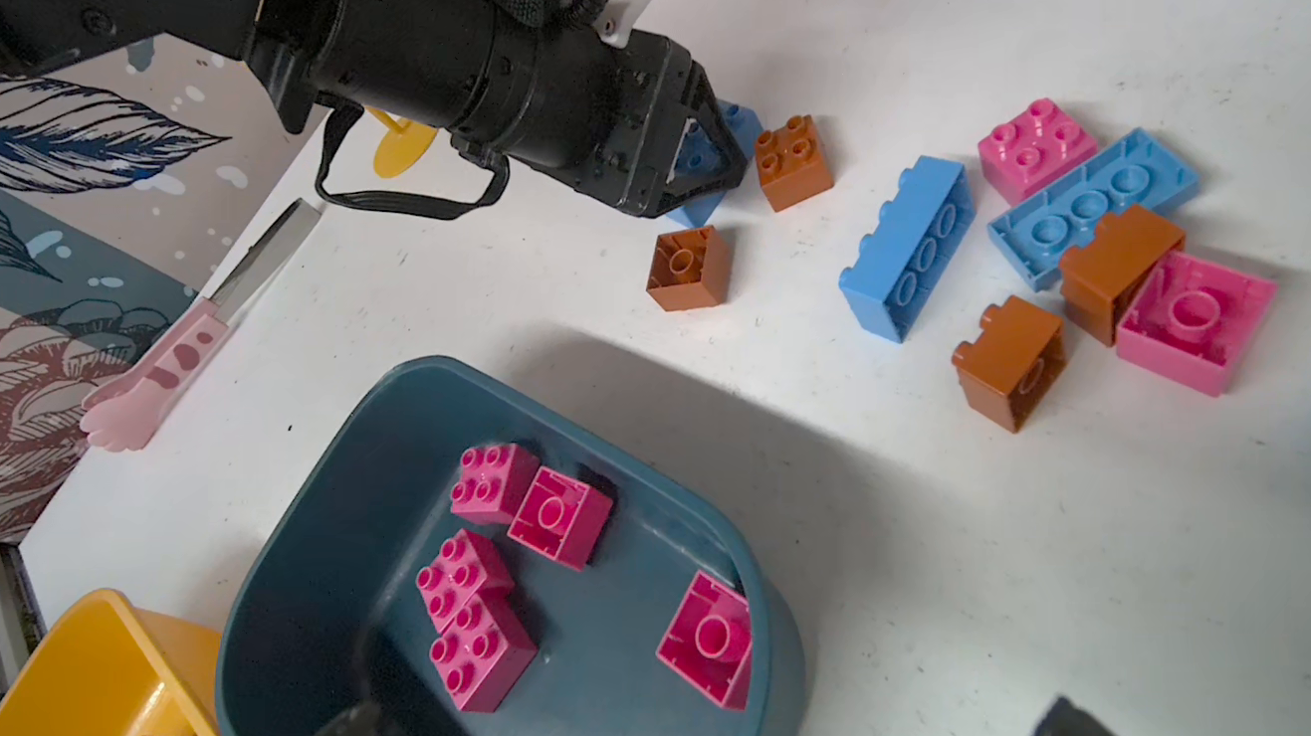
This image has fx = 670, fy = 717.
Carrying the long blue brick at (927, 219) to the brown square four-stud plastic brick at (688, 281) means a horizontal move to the left in the frame.
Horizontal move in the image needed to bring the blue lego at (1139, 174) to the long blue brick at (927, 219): left.
